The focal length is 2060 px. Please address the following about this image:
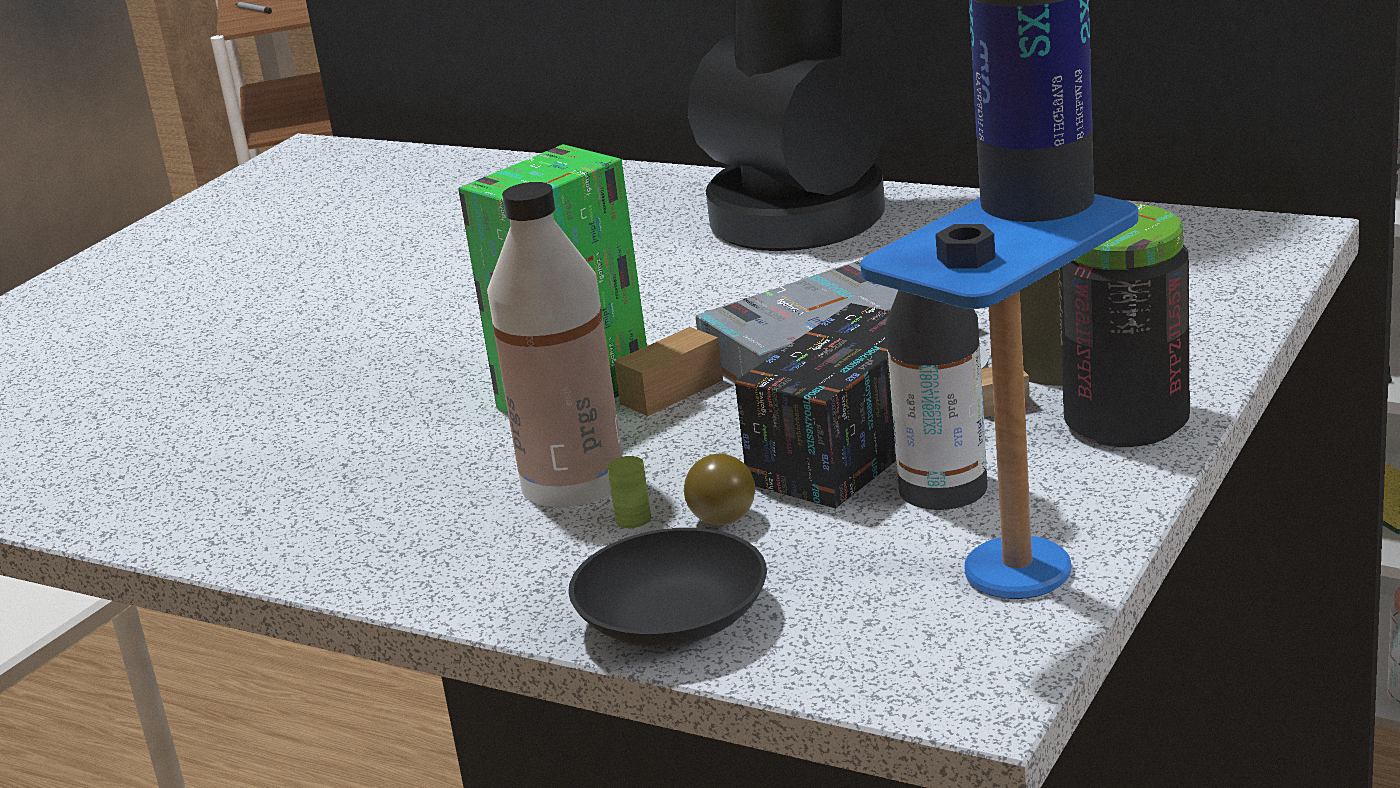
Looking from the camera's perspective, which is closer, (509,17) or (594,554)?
(594,554)

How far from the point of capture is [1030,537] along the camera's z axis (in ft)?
3.731

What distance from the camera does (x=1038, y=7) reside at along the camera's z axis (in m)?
1.020

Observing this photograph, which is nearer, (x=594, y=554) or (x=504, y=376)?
(x=594, y=554)

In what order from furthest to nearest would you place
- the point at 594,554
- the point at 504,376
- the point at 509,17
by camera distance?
the point at 509,17 → the point at 504,376 → the point at 594,554

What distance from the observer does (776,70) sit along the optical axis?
5.164ft

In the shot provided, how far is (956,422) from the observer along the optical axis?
3.932ft

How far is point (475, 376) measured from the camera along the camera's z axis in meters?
1.464

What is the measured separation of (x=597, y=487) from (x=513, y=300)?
13.5 cm

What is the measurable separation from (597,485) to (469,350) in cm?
26.7

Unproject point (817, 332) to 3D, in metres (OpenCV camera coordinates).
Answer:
(0.074, -0.039, 1.294)

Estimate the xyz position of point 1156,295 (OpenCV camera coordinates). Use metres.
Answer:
(0.270, -0.058, 1.216)

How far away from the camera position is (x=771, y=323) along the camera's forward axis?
1400mm

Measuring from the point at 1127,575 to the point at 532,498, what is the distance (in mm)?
374

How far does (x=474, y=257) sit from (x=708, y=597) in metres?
0.326

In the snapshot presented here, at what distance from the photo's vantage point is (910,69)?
1.735m

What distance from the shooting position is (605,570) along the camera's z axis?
3.839 feet
